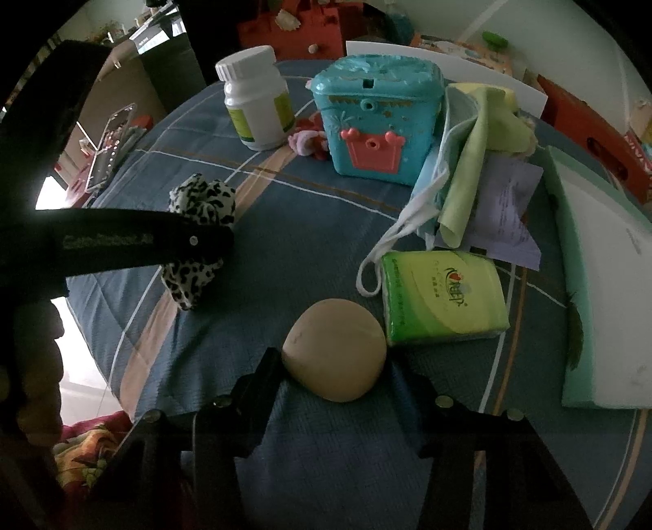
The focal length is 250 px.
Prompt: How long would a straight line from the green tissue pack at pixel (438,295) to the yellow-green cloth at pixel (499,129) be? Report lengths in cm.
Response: 14.3 cm.

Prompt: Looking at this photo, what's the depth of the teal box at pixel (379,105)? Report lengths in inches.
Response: 4.3 in.

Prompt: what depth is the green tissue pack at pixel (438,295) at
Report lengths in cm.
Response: 10.5 cm.

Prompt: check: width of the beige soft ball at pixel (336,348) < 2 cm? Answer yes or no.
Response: No.

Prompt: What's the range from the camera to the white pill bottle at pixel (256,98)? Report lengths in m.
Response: 0.152 m.

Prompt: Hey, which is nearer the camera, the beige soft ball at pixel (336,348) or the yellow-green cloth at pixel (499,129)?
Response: The beige soft ball.

